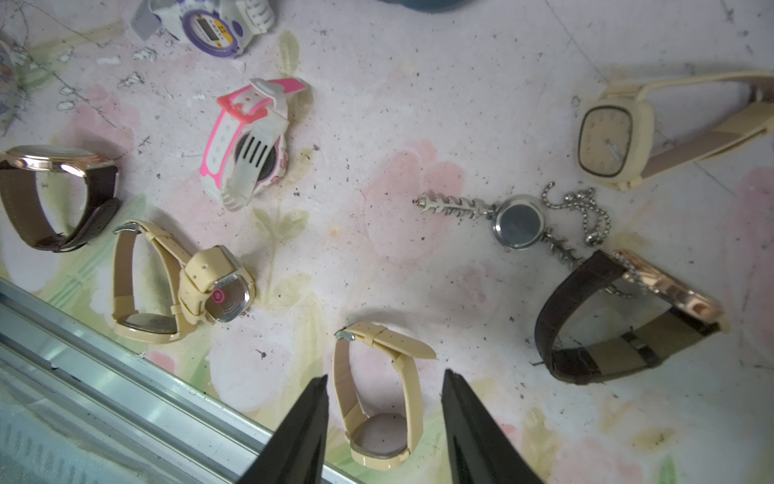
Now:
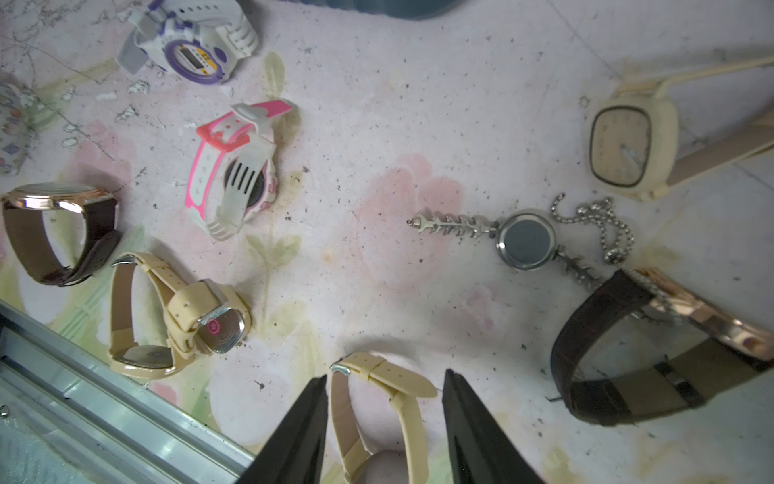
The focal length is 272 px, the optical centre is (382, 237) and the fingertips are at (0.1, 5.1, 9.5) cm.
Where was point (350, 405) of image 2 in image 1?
[350, 372]
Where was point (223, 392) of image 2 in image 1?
[223, 361]
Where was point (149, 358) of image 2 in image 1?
[153, 324]
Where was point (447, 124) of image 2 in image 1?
[453, 113]
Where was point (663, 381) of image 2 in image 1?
[628, 346]
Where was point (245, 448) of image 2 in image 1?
[244, 414]
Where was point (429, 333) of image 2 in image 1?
[427, 305]
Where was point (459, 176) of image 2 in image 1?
[462, 162]
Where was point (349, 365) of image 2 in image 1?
[353, 331]
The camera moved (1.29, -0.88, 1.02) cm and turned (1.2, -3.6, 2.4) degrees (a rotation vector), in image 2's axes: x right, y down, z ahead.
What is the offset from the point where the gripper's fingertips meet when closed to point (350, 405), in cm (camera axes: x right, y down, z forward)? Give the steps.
Same point in image 1: (350, 372)
Lens distortion: small, but non-square pixels can throw off triangulation
Depth by eye ≈ 16.1 cm
Right of the camera ≈ -1.9 cm
Down from the camera ≈ 9.3 cm
Offset = (right, down, depth) - fingertips = (-1.9, 9.3, 16.1) - (0.1, 5.1, 9.5) = (-2.0, 4.2, 6.6) cm
Would the fingertips close on that exact spot? no
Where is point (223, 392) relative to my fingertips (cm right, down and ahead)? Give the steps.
Same point in image 1: (223, 361)
Lens distortion: small
With the camera's turn undone = (223, 361) rotated by (-1.2, 3.6, -2.4) degrees = (249, 370)
Disparity in x = 249 - 223 = 26 px
Pixels from centre = 249 - 382 = -133 px
Depth = (focal length × move right - pixels from centre × move ahead) / disparity = (272 × 1.29 - (-133) × 1.02) / 26 = (350.88 - (-135.66)) / 26 = 486.54 / 26 = 18.7 cm
Right of the camera ≈ -11.0 cm
Down from the camera ≈ 10.0 cm
Offset = (right, down, depth) - fingertips = (-11.0, 10.0, 18.7) - (0.1, 5.1, 9.5) = (-11.1, 4.9, 9.2) cm
Would the fingertips close on that exact spot? no
